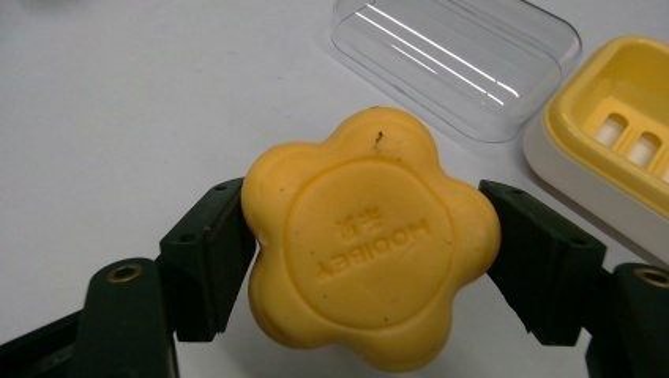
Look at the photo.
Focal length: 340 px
Comparing the point at column 452, row 194 with the point at column 216, row 59, the nearer to the camera is the point at column 452, row 194.
The depth gap between the point at column 510, row 363 and the farther point at column 180, row 191 is 1.2 inches.
Looking through the camera, the point at column 227, row 111 is about 7.2 inches away.
Measured point to point, the point at column 666, row 205 and the point at column 452, row 194 are 4.5 inches apart.
Straight-line distance, the point at column 510, row 363 to the point at column 227, row 111: 6.8 inches.
Along the camera's viewing axis, the point at column 606, row 340 is 2.4 inches out.
